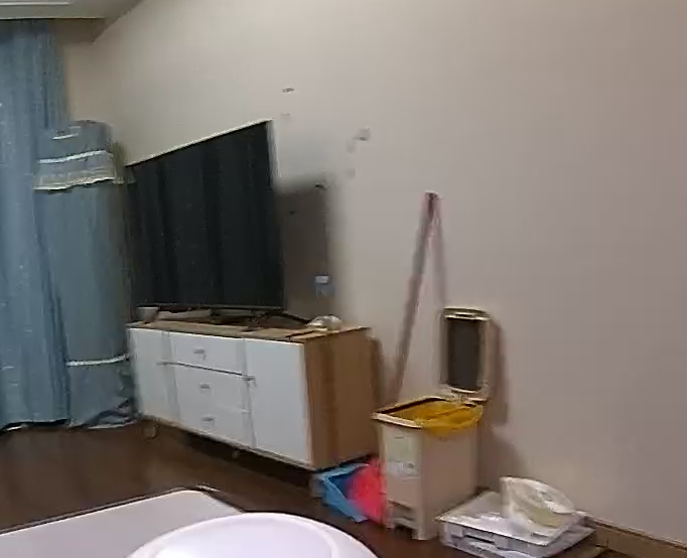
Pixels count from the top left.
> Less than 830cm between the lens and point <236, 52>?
Yes.
